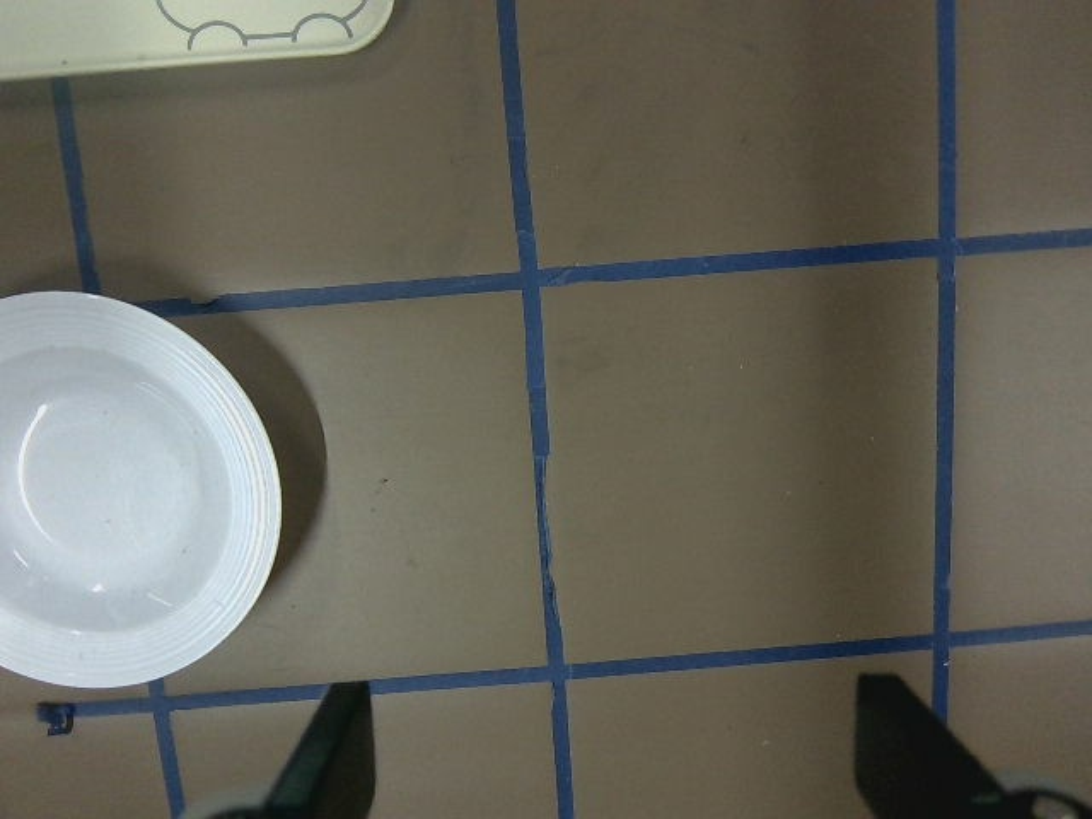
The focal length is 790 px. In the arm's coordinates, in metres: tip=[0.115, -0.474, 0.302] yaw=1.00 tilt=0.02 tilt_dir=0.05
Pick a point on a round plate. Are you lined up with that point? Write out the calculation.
Round plate: at (121, 488)
Where the gripper would land: (566, 452)
Gap right in the image ≈ -0.259 m
Gap up in the image ≈ -0.014 m
Image right, in the arm's axes = (cos(yaw), sin(yaw)) = (cos(1.00), sin(1.00)) = (0.540, 0.841)
Image up, in the arm's axes = (-sin(yaw), cos(yaw)) = (-0.841, 0.540)
Move = gap right × image right + gap up × image up = -0.259 × (0.540, 0.841) + (-0.014) × (-0.841, 0.540) = (-0.128, -0.225) m
New position = tip + move = (0.115, -0.474) + (-0.128, -0.225) = (-0.013, -0.699) m
Distance to move = √((-0.128)² + (-0.225)²) = 0.259 m
Lined up (within 0.02 m)? 0.259 ≥ 0.02, so no
